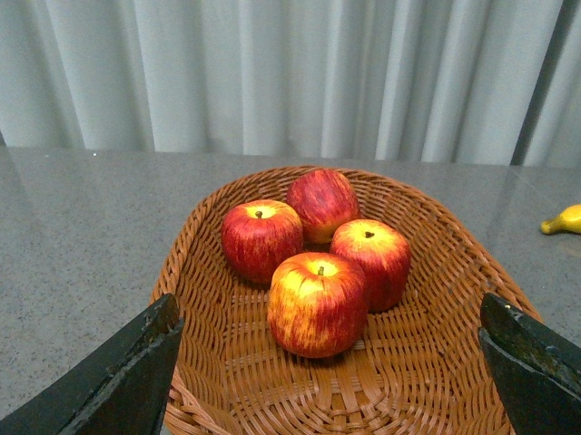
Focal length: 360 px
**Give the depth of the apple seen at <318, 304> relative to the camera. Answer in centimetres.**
The apple seen at <318, 304> appears at a camera distance of 22.6 cm.

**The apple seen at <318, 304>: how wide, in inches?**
The physical width of the apple seen at <318, 304> comes out to 2.7 in.

